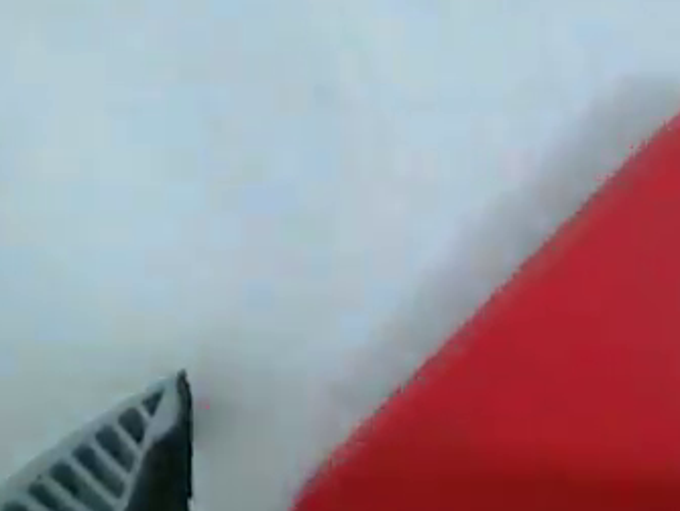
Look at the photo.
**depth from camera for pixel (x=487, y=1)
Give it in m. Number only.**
0.104

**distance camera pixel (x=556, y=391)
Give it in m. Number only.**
0.116

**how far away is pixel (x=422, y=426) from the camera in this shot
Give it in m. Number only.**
0.118

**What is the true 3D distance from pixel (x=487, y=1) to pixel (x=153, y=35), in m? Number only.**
0.039

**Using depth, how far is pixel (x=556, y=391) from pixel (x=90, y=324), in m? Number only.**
0.060

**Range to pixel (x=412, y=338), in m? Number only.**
0.117

